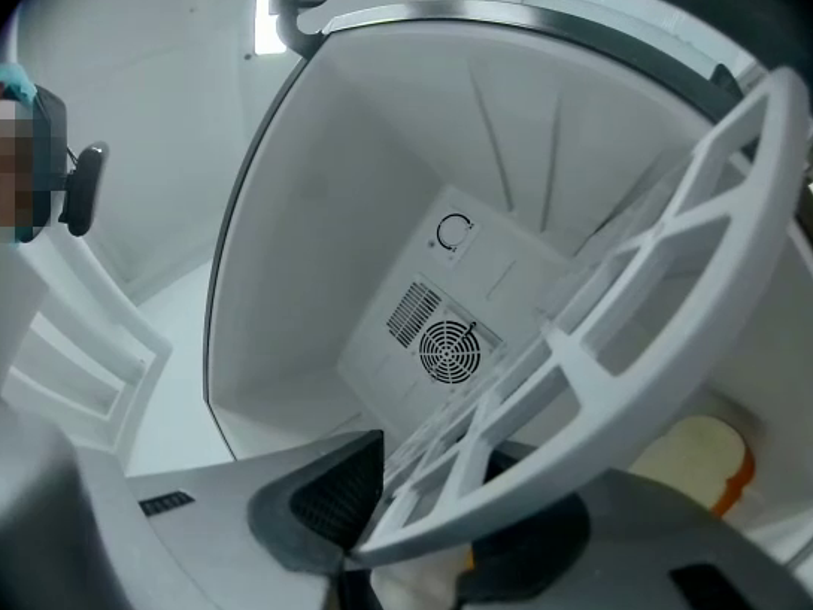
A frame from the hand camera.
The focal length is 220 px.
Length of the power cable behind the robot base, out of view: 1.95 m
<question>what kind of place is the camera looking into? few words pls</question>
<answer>inside of a white appliance, like a mini fridge</answer>
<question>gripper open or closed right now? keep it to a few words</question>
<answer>mostly closed, gripping something</answer>
<question>How wide is the round fan vent at pixel column 449, row 349 where the fingers would close on it, in centimetres?</question>
<answer>Roughly 7.8 centimeters.</answer>
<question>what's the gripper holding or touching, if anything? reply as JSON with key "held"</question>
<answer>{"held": "white plastic rack with a grid of openings"}</answer>
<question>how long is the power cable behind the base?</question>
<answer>The power cable behind the base is 1.95 m long.</answer>
